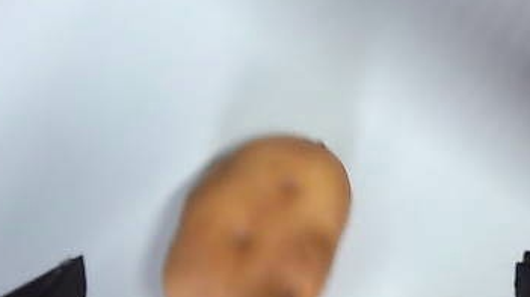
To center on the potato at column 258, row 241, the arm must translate left.
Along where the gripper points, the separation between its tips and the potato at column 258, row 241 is 0.114 metres.
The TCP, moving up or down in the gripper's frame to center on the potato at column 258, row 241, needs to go 0.055 metres down.
